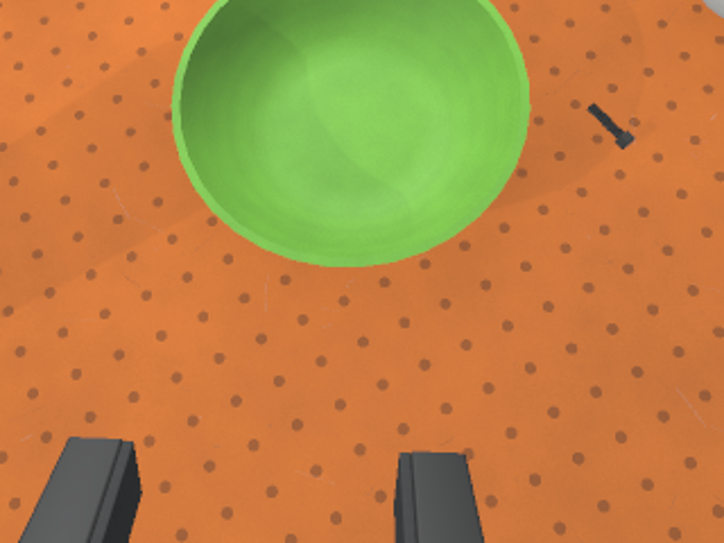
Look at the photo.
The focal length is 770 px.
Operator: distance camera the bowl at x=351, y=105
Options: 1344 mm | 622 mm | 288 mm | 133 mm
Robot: 288 mm
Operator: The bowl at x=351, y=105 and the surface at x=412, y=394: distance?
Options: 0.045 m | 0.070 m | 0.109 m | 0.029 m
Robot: 0.109 m
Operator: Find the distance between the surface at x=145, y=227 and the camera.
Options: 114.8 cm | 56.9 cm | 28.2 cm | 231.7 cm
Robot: 28.2 cm
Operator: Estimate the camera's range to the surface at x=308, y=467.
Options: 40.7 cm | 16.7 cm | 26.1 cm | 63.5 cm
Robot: 26.1 cm
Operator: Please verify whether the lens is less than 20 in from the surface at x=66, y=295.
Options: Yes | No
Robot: Yes
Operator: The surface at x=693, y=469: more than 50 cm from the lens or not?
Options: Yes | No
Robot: No
